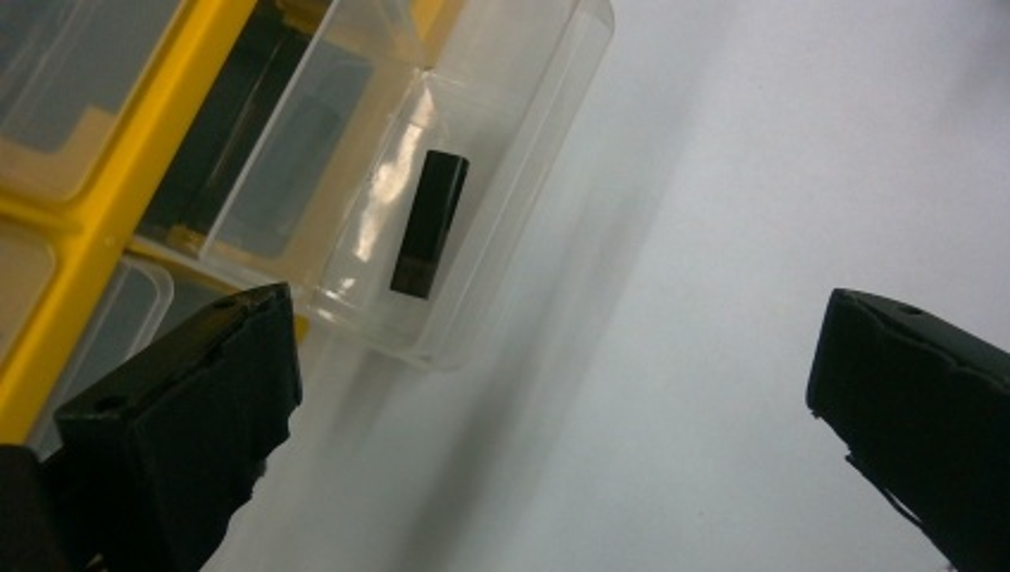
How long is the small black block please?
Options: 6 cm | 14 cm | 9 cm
6 cm
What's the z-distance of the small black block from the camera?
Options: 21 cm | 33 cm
21 cm
